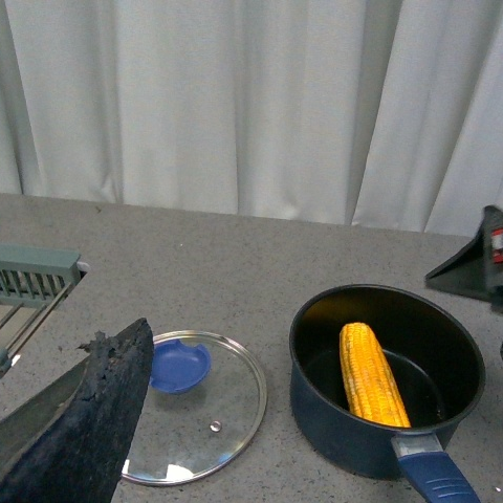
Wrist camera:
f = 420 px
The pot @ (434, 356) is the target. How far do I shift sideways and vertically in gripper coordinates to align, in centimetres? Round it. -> Aligning the claw with the pot @ (434, 356) in the gripper frame takes 14 centimetres to the right and 23 centimetres down.
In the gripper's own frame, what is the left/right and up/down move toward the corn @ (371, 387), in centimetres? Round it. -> Shift 7 centimetres to the right and 22 centimetres down.
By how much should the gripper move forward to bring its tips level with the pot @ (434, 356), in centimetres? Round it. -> The pot @ (434, 356): 24 centimetres.
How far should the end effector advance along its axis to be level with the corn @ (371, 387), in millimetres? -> 183 millimetres from the fingertips.
